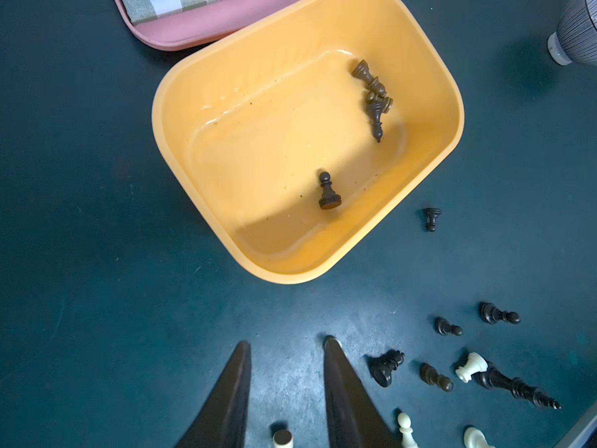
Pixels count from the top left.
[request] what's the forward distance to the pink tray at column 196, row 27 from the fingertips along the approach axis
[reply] The pink tray is 22.0 cm ahead.
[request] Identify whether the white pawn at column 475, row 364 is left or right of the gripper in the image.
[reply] I'm going with right.
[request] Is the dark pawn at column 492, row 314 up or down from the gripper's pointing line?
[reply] To aim directly at the dark pawn at column 492, row 314, the end effector must shift, in its own frame, down.
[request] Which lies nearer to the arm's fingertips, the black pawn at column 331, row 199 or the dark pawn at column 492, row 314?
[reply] Closer one's the black pawn.
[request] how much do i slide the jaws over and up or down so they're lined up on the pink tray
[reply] 8.3 cm to the left and 13.1 cm up, roughly.
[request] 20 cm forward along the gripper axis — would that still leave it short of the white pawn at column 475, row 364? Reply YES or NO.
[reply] NO
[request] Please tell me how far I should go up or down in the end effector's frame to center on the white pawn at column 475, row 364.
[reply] The gripper's vertical error to the white pawn at column 475, row 364, expressed in its own frame, is 14.8 cm down.
